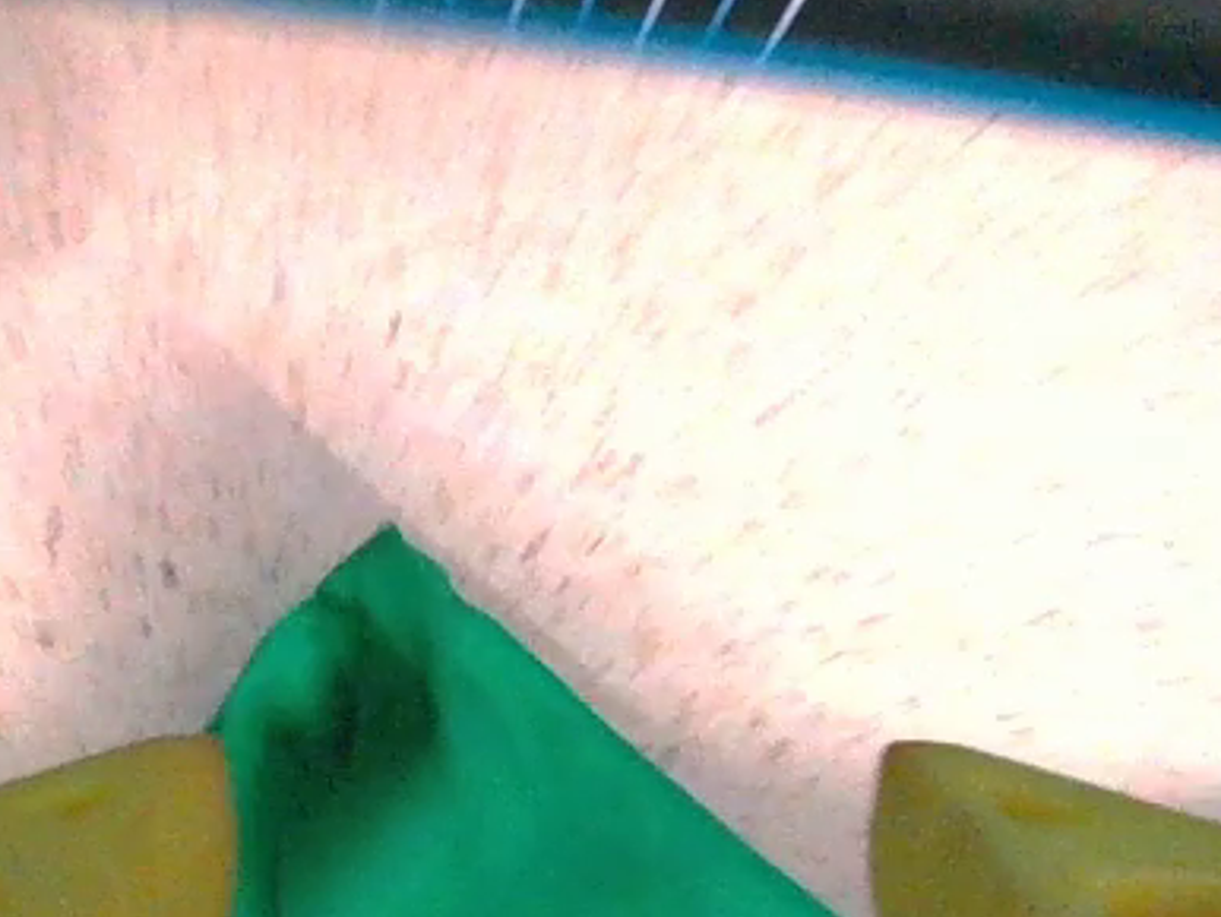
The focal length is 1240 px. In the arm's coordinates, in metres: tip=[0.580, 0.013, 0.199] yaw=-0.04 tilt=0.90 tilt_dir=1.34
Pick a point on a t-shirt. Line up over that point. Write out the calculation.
T-shirt: at (422, 776)
Going straight down, the gripper lands at: (358, 853)
Error right in the image ≈ 0.012 m
Error up in the image ≈ 0.015 m
Image right, in the arm's axes = (cos(yaw), sin(yaw)) = (cos(-0.04), sin(-0.04)) = (0.999, -0.040)
Image up, in the arm's axes = (-sin(yaw), cos(yaw)) = (0.040, 0.999)
Move = error right * image right + error up * image up = 0.012 * (0.999, -0.040) + 0.015 * (0.040, 0.999) = (0.013, 0.015) m
New position = tip + move = (0.580, 0.013) + (0.013, 0.015) = (0.593, 0.028) m
Distance to move = sqrt(0.013^2 + 0.015^2) = 0.01985 m
Lined up already (within 0.02 m)? 0.01985 < 0.02, so yes
